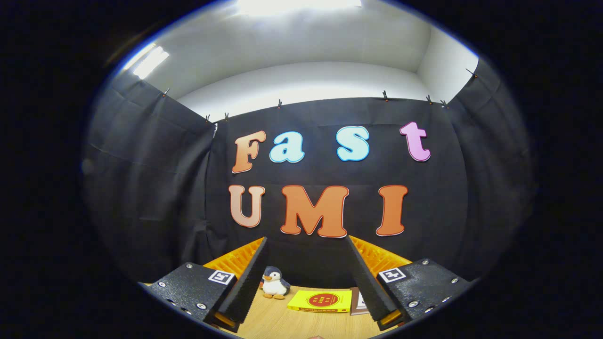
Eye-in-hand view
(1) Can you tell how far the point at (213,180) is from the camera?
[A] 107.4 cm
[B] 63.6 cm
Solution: [A]
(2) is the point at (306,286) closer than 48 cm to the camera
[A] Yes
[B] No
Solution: [B]
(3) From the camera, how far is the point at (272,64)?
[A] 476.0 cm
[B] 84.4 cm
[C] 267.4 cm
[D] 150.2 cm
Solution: [D]
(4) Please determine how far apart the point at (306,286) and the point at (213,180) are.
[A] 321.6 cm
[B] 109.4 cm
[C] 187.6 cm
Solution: [B]
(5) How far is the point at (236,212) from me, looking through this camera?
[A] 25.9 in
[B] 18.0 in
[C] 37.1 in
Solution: [C]
